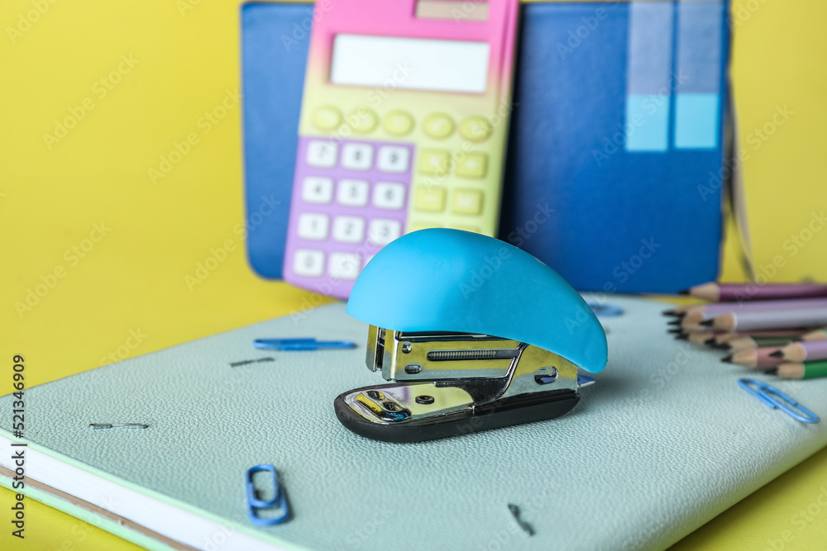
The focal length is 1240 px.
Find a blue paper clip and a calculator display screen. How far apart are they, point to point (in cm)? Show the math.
Blue paper clip: at (301, 344), depth ≈ 34.4 cm
Calculator display screen: at (409, 64), depth ≈ 42.3 cm
Gap across the image ≈ 9.6 cm
Depth gap = 42.3 - 34.4 = 7.9 cm
Total distance = √(gap across the image² + depth gap²) = √(9.6² + 7.9²) = 12.4 cm
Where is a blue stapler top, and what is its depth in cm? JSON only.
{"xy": [476, 295], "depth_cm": 27.5}
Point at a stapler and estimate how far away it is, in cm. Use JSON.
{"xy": [466, 339], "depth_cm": 28.8}
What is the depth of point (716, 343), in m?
0.346
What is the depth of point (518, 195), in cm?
43.6
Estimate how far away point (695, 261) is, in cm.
43.2
